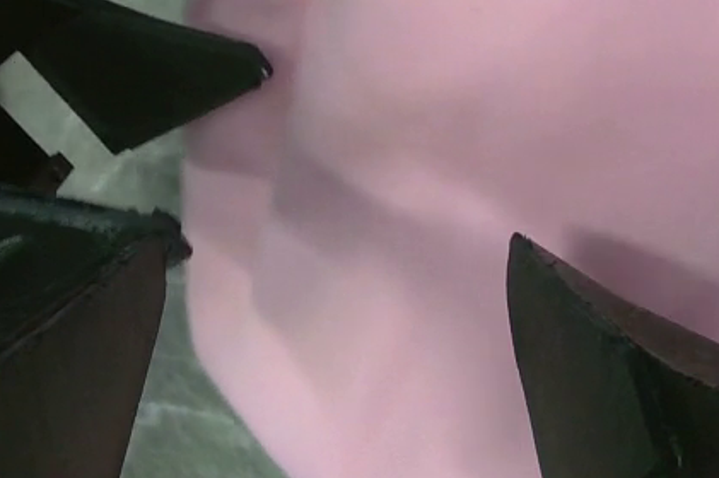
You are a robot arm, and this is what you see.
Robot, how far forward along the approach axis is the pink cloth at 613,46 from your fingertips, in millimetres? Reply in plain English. Counting only the direction the gripper points, the pink cloth at 613,46 is ahead of the jaw tips by 29 millimetres.
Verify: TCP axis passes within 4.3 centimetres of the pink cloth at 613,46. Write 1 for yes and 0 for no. 0
